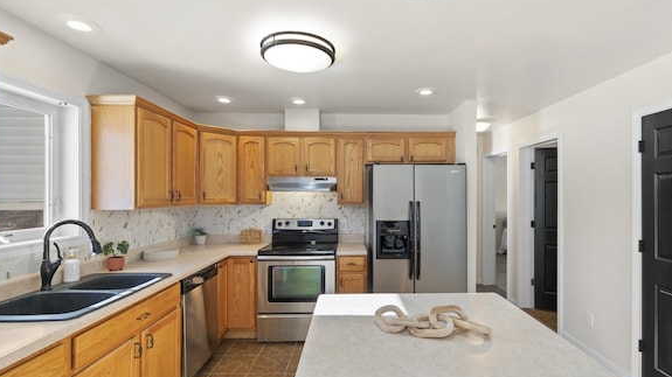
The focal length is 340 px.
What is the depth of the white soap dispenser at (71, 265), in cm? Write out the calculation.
Edge pixels: (71, 248), (71, 282)
Physical size ≈ 21.3 cm
Apparent size = 282 - 248 = 34 px
Depth = focal length * physical size / apparent size = 340 * 21.3 / 34 = 213.0 cm
